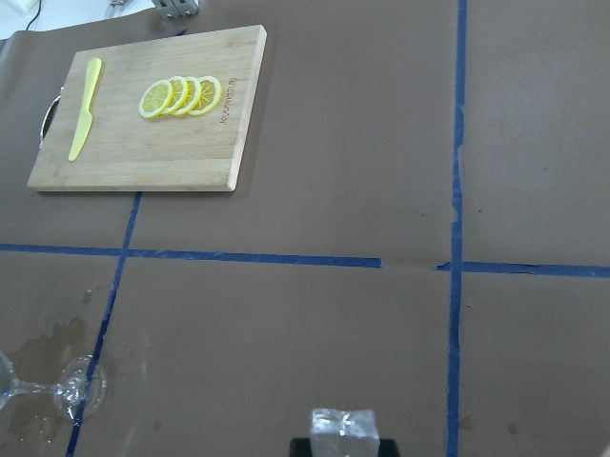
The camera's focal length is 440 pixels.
The estimated depth of the point at column 579, row 291 from the camera is 15.0 in.
The straight-line distance between the point at column 207, row 47 and the point at column 246, row 307 is 14.6 in.
The camera's distance to the point at column 207, row 47 is greater than its distance to the point at column 246, row 307 by 5.4 in.
Between the point at column 184, row 69 and the point at column 172, row 372, the distance is 15.7 in.
The point at column 374, row 333 lies at roughly 16.7 in from the camera.
Between the point at column 184, row 69 and the point at column 494, row 164, the greater distance from the camera belongs to the point at column 184, row 69.
Measured point to point, the point at column 494, row 164 and the point at column 579, row 291 are 5.7 in apart.
